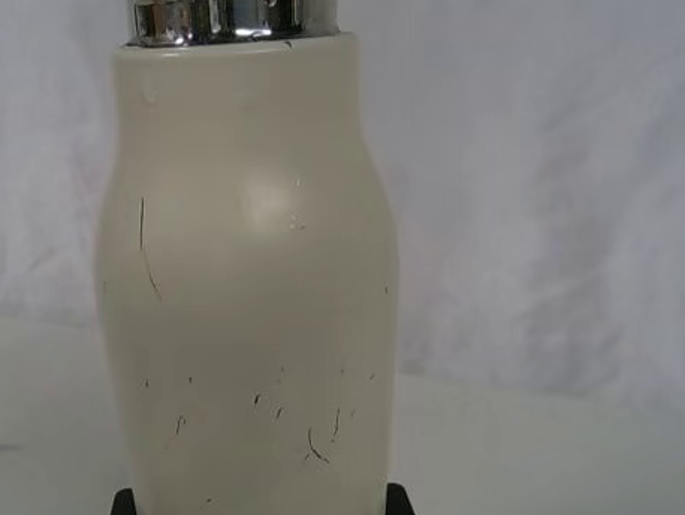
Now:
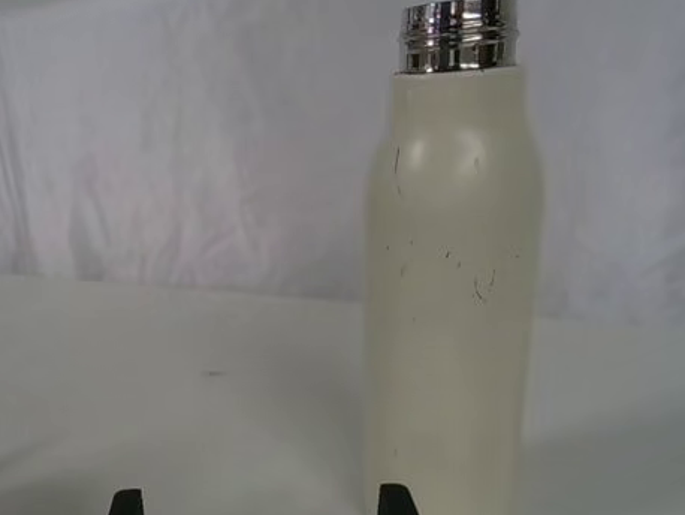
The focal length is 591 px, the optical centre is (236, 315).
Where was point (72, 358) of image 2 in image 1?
out of view
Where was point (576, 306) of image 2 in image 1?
[437, 357]
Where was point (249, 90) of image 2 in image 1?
[83, 83]
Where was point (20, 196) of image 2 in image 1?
out of view
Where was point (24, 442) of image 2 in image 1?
out of view
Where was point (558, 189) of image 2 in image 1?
[424, 230]
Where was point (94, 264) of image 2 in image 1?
out of view
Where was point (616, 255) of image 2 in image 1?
[480, 306]
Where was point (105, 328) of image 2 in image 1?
out of view
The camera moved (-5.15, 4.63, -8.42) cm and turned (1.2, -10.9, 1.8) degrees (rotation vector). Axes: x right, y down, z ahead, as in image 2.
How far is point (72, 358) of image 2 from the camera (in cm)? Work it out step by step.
Same point in image 1: out of view, so can't triangulate
Depth by eye ≈ 53.5 cm
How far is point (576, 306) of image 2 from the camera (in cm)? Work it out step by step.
Same point in image 1: (437, 357)
Lens distortion: small
With the camera's turn undone = (437, 357) rotated by (-1.2, 10.9, -1.8) degrees = (575, 365)
Shift in y = 365 - 306 = 59 px
Pixels from centre = 365 - 315 = 50 px
Depth = (focal length × move down - pixels from centre × move ahead) / shift = (591 × 4.63 - 50 × (-8.42)) / 59 = (2736.33 - (-421)) / 59 = 3157.33 / 59 = 53.5 cm
